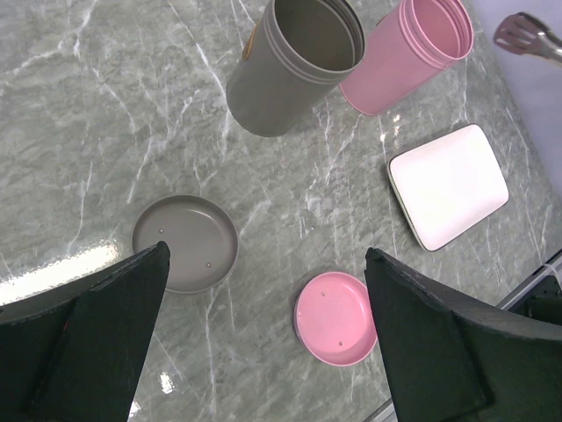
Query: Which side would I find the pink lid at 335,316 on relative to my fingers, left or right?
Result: Right, I think.
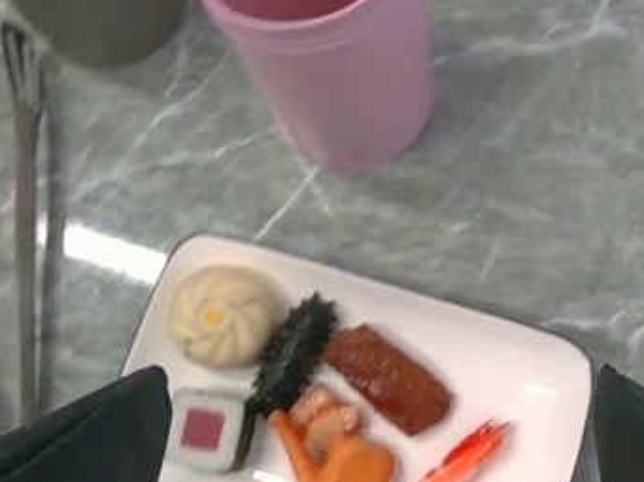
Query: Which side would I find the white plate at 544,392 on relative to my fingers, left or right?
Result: Right, I think.
